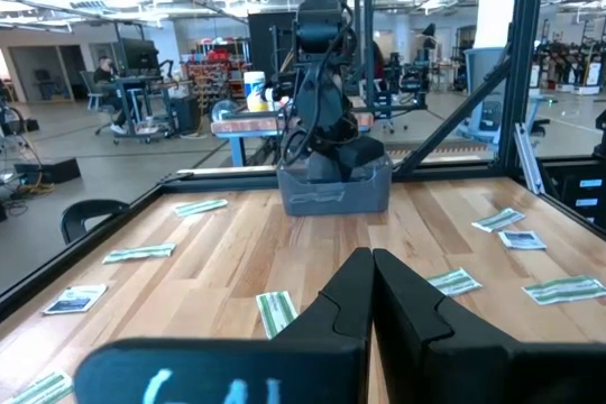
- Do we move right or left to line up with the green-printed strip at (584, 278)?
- Right.
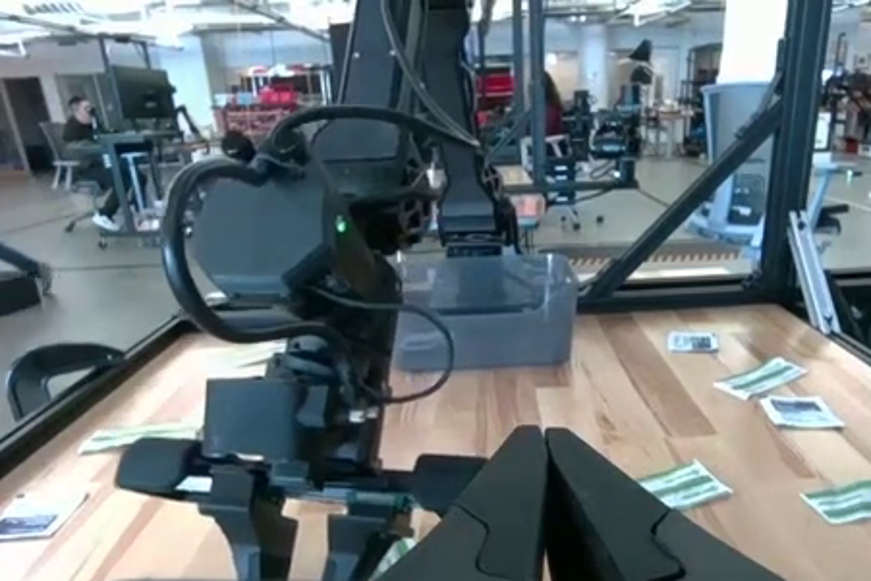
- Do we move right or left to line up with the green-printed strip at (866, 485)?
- Right.
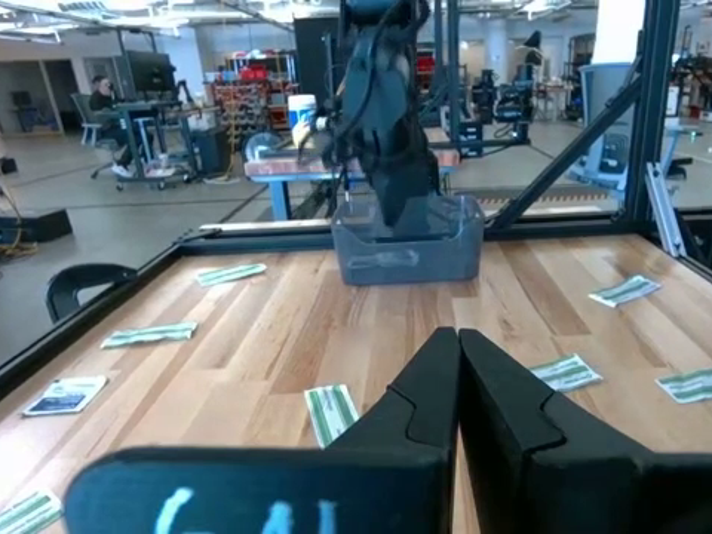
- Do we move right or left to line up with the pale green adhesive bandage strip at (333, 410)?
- Left.
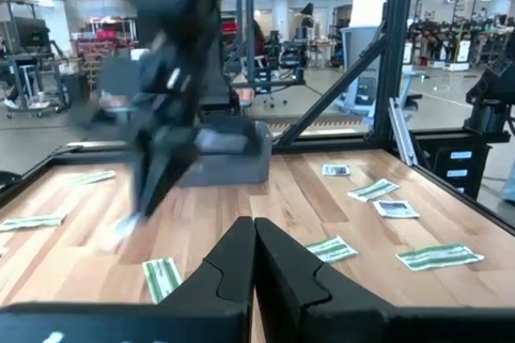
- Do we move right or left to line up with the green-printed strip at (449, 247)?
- Right.
